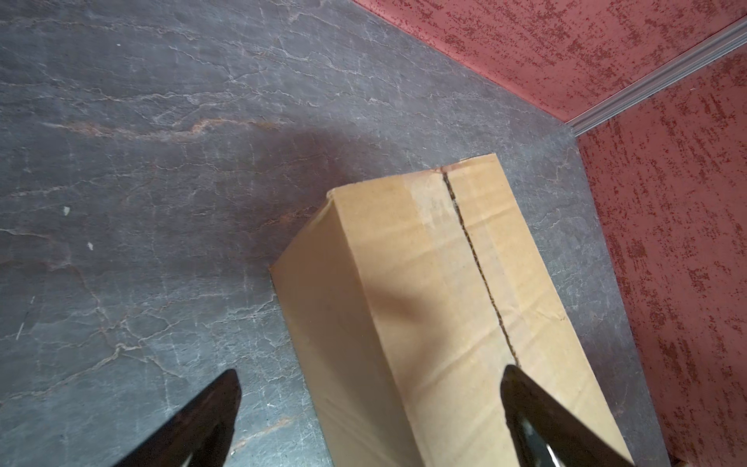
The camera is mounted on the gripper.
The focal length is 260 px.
The horizontal and vertical correction to target the box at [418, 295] is 2.2 cm right and 1.1 cm up.
Measured along the approach axis, the fingertips are short of the box by 3.1 cm.
